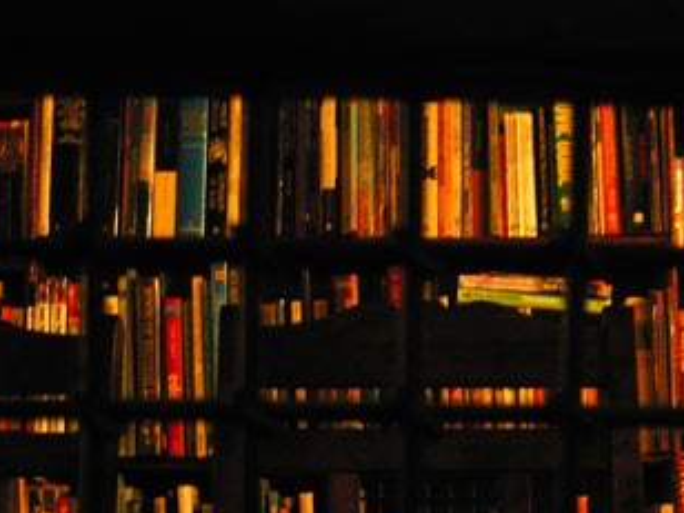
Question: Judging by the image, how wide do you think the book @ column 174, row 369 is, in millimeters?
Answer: 34 mm

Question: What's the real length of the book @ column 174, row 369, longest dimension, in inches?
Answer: 9.6 in

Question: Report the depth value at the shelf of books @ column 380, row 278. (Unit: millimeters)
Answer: 2510 mm

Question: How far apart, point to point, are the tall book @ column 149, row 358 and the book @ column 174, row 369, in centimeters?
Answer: 4.1 cm

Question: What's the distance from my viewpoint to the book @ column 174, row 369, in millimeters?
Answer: 2417 mm

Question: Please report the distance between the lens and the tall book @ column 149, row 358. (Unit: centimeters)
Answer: 241.7 cm

